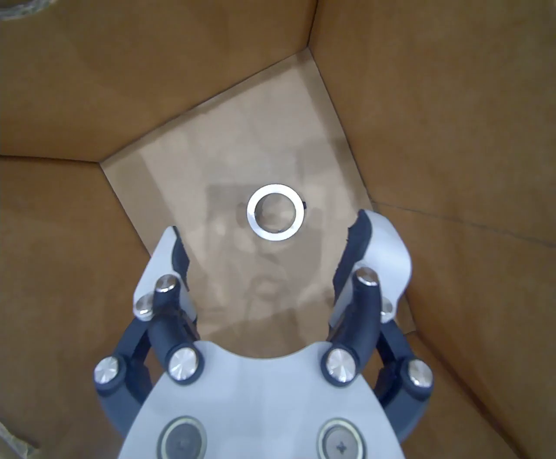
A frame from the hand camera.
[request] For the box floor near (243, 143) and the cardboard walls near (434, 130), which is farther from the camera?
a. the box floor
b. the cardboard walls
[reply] a. the box floor
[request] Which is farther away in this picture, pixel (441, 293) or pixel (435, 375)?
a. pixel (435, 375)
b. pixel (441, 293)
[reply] a. pixel (435, 375)
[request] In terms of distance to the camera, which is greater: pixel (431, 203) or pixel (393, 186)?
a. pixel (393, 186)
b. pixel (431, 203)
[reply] a. pixel (393, 186)
